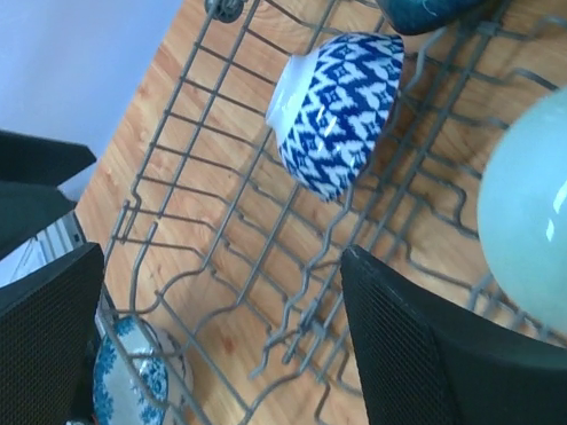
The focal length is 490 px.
Which one is more in the foreground, the spot at 213,322 or the spot at 91,265? The spot at 91,265
Which one is more in the foreground, the spot at 383,76 or the spot at 551,402? The spot at 551,402
Which one is more in the foreground, the spot at 65,125 or the spot at 449,423? The spot at 449,423
Between the spot at 65,125 and the spot at 449,423, how far is it? Measure in cm. About 67.7 cm
